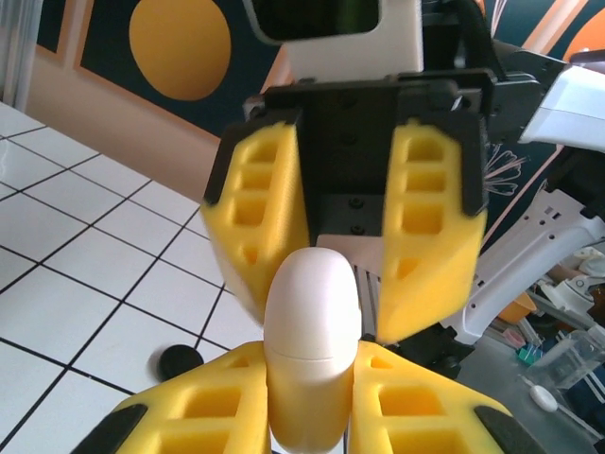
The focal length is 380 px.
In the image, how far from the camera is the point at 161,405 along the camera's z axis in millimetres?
64

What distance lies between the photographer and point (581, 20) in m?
0.591

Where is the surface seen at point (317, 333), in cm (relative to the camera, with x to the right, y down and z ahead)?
(0.3, 2.0, 7.3)

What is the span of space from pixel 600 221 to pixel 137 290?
1.696ft

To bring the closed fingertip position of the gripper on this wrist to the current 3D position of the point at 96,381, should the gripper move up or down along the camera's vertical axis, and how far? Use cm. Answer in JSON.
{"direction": "down", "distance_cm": 10.9}

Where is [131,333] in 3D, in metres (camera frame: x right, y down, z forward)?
(-0.185, 0.114, 0.408)

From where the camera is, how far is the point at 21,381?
0.318 meters

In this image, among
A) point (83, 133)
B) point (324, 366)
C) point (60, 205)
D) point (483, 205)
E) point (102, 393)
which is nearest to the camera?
point (324, 366)

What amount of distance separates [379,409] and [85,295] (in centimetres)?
43.6

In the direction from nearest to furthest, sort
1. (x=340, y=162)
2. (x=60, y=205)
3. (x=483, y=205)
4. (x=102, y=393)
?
(x=483, y=205)
(x=340, y=162)
(x=102, y=393)
(x=60, y=205)

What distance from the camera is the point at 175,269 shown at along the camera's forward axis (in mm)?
524

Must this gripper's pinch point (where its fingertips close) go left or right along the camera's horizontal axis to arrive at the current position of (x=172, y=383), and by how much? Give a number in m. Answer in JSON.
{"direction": "left", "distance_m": 0.026}

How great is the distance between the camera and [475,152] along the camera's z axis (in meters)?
0.107

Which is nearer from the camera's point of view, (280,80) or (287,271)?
(287,271)

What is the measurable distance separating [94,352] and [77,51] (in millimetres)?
554

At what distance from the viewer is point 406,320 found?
94 millimetres

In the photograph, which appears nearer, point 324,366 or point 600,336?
point 324,366

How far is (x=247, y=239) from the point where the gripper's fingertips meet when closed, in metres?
0.037

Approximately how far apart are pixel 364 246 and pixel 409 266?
27.60 inches

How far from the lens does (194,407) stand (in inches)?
2.57

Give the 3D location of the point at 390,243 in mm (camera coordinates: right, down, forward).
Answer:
(23, 4, 97)

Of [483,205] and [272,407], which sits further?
[483,205]

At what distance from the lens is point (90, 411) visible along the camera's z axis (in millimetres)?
325

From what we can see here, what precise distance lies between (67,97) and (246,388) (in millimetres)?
799

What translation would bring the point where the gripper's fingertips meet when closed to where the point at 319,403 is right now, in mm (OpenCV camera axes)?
(2, 1, -19)

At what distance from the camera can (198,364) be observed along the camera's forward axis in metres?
0.396

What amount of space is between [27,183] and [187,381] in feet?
1.904
